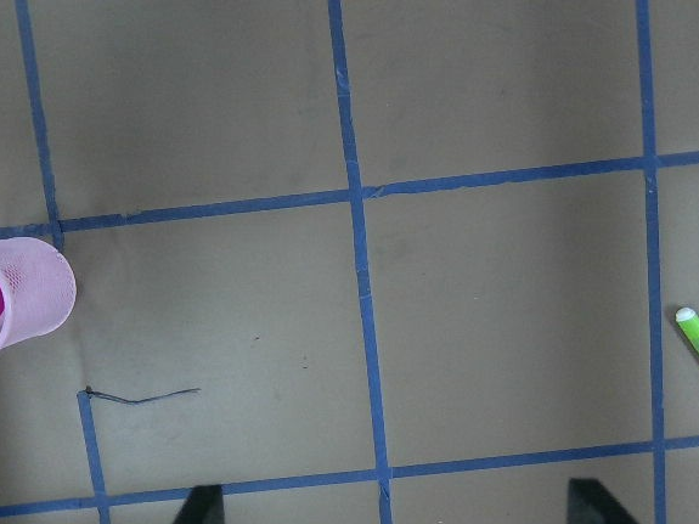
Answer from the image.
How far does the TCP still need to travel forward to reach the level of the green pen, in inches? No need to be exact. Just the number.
12
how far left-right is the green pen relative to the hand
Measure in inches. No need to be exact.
10 to the right
